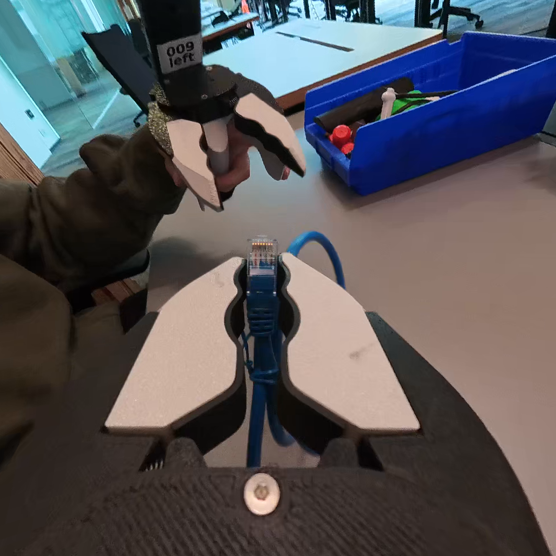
**Question:** What's the depth of the spot at pixel (193, 59) in this frame? I need it in cm. Leave out the unit.
**Answer:** 26.8

**Question:** Compared with the spot at pixel (174, 186), is the spot at pixel (404, 399) farther from the camera? Reply YES or NO.
**Answer:** NO.

**Question:** In this image, which is closer: the spot at pixel (499, 436) or the spot at pixel (71, 83)?
**Answer:** spot at pixel (499, 436)

**Question:** The spot at pixel (203, 287) is less than 20 cm from camera, true? Reply YES or NO.
**Answer:** YES.

**Question:** Say the depth of the spot at pixel (150, 202). I need it in cm. Leave out the unit.
**Answer:** 37.9

